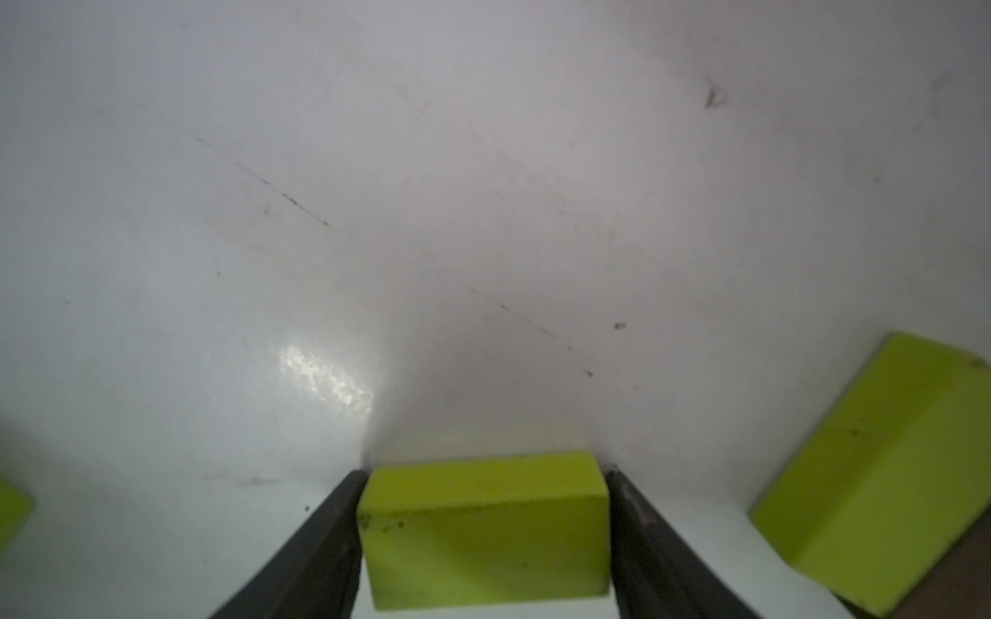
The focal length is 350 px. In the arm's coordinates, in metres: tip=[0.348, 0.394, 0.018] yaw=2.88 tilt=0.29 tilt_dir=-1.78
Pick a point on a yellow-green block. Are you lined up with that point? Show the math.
Yellow-green block: at (476, 532)
Where the gripper would land: (480, 491)
Offset right in the image ≈ 0.000 m
Offset up in the image ≈ 0.001 m
Image right, in the arm's axes = (cos(yaw), sin(yaw)) = (cos(2.88), sin(2.88)) = (-0.966, 0.259)
Image up, in the arm's axes = (-sin(yaw), cos(yaw)) = (-0.259, -0.966)
Move = offset right × image right + offset up × image up = 0.000 × (-0.966, 0.259) + 0.001 × (-0.259, -0.966) = (0.000, -0.001) m
Goal = tip + move = (0.348, 0.394) + (0.000, -0.001) = (0.348, 0.393) m
Distance to move = √(0.000² + (-0.001)²) = 0.001 m
Lined up (within 0.02 m)? 0.001 < 0.02, so yes
